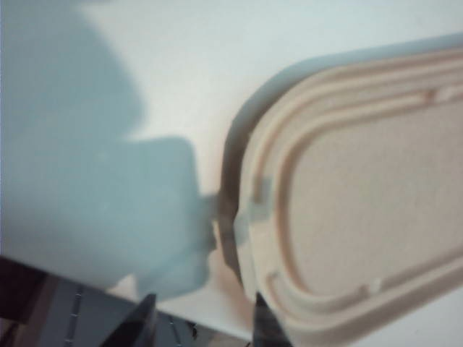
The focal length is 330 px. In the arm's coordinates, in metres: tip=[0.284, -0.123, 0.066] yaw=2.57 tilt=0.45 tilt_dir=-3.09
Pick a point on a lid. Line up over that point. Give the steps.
Lid: at (362, 202)
Going straight down, the gripper lands at: (176, 241)
Offset right in the image ≈ 0.086 m
Offset up in the image ≈ 0.011 m
Image right, in the arm's axes = (cos(yaw), sin(yaw)) = (cos(2.57), sin(2.57)) = (-0.841, 0.541)
Image up, in the arm's axes = (-sin(yaw), cos(yaw)) = (-0.541, -0.841)
Move = offset right × image right + offset up × image up = 0.086 × (-0.841, 0.541) + 0.011 × (-0.541, -0.841) = (-0.078, 0.037) m
New position = tip + move = (0.284, -0.123) + (-0.078, 0.037) = (0.206, -0.086) m
Length of the move = √((-0.078)² + 0.037²) = 0.086 m
Lined up to begin with (within 0.02 m)? 0.086 ≥ 0.02, so no
